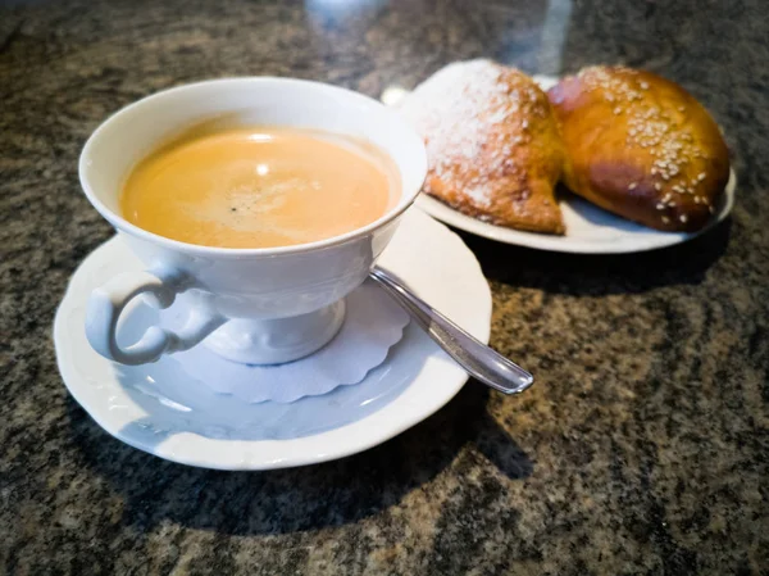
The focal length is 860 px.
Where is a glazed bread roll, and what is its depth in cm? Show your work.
Location: (641, 148)
Opposite edges: (559, 82), (715, 207)
Size in pixels = √((715 - 559)² + (207 - 82)²) = 200 px
Real size ≈ 9.2 cm
Distance = focal length · real size / size in pixels = 860 · 9.2 / 200 = 39.6 cm
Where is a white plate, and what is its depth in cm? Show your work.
Location: (269, 425)
Opposite edges: (81, 402), (488, 332)
Size in pixels = √((488 - 81)² + (402 - 332)²) = 413 px
Real size ≈ 13.4 cm
Distance = focal length · real size / size in pixels = 860 · 13.4 / 413 = 27.9 cm
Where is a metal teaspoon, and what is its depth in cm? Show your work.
Location: (456, 340)
Opposite edges: (371, 272), (523, 390)
Size in pixels = √((523 - 371)² + (390 - 272)²) = 192 px
Real size ≈ 6.4 cm
Distance = focal length · real size / size in pixels = 860 · 6.4 / 192 = 28.7 cm
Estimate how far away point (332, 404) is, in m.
0.278
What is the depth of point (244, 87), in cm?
32.7
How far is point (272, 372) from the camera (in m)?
0.291
